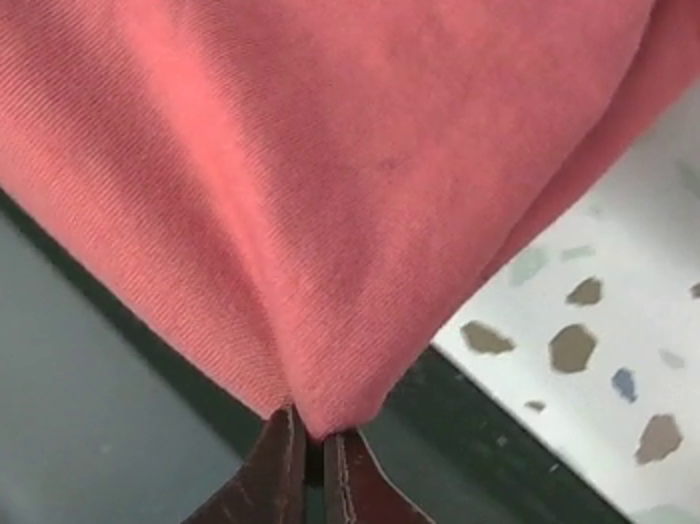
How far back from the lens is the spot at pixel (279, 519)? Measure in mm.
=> 86
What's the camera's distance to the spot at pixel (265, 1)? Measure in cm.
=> 14.9
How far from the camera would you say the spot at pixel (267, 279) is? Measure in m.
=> 0.133
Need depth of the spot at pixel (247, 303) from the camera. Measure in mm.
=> 135
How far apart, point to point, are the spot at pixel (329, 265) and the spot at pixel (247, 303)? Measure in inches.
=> 0.6
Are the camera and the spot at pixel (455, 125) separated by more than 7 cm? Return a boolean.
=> true
